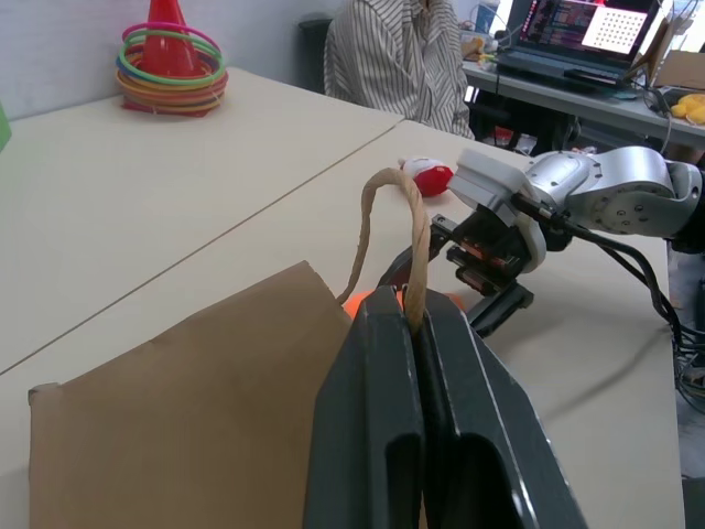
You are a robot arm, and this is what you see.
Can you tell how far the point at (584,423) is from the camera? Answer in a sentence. In camera coordinates, the point at (584,423) has a depth of 12 inches.
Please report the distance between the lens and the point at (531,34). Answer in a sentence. The estimated depth of the point at (531,34) from the camera is 48 inches.
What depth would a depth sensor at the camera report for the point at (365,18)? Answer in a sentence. The point at (365,18) appears at a camera distance of 39 inches.
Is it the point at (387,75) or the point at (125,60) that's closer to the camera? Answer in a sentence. Of the point at (387,75) and the point at (125,60), the shallower in depth is the point at (125,60).
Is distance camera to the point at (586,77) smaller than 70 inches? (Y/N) Y
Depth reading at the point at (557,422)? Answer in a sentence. Measured from the camera, the point at (557,422) is 12 inches away.
